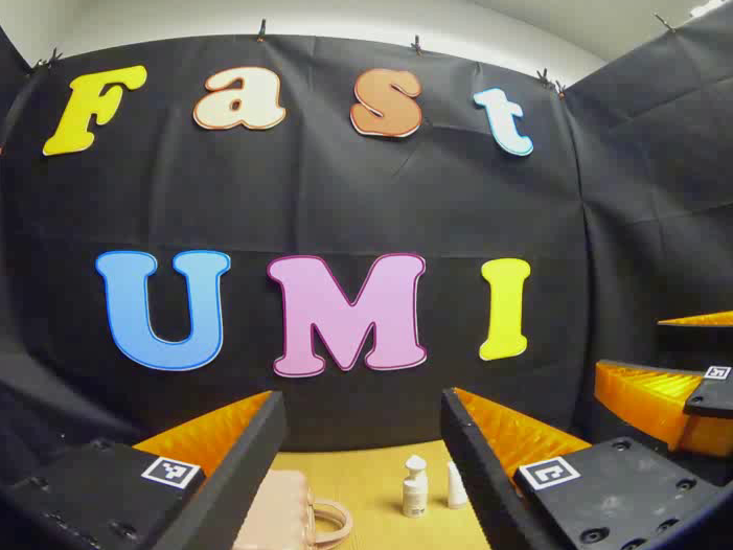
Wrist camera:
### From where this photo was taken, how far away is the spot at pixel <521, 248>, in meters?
about 0.914m

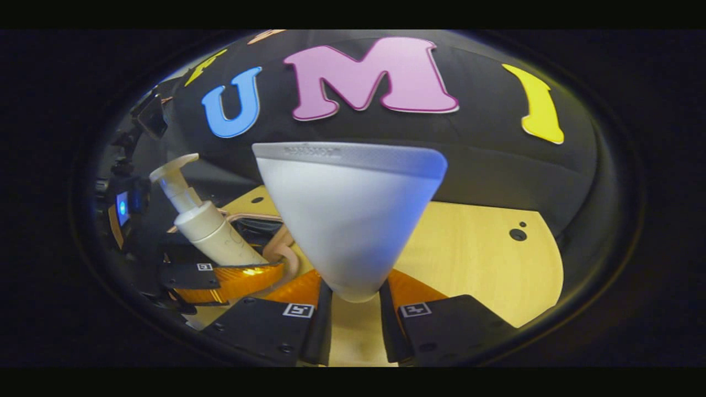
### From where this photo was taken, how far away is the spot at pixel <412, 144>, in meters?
about 0.322m

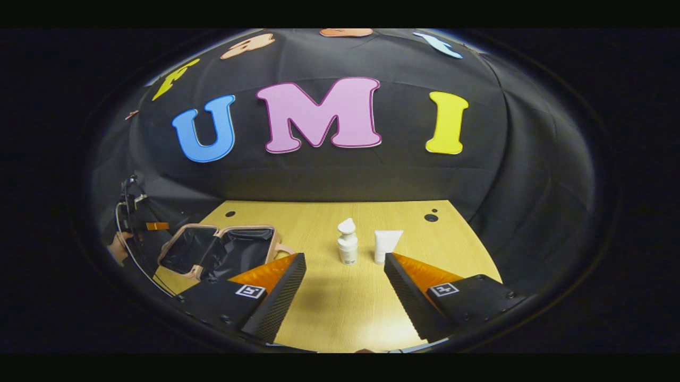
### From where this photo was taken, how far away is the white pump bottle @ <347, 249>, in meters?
about 0.360m

